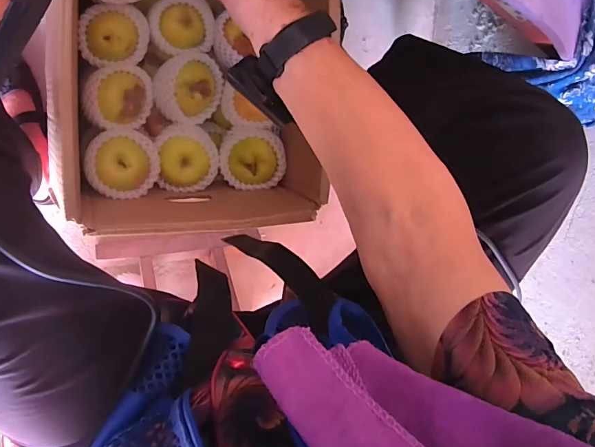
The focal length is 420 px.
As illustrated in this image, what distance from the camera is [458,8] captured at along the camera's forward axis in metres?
0.74

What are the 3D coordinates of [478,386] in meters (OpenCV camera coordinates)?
(0.099, 0.082, 0.194)

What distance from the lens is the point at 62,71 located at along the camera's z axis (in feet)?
1.03

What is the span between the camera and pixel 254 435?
0.22 m

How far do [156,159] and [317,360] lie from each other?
33.7 centimetres

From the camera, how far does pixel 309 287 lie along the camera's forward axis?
0.40 meters

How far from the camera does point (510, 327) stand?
0.20 m

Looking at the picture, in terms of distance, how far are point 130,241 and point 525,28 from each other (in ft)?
2.01

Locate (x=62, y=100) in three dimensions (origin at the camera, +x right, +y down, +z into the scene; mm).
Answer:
(-204, -110, 321)

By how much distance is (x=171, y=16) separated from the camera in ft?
1.39

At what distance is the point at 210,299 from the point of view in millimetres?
325

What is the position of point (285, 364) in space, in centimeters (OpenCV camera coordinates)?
(-0.3, 6.9, 20.2)

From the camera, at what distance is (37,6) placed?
0.410 ft

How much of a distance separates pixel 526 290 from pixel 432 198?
458mm

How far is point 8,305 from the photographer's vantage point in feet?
0.57

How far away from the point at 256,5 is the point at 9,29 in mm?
229
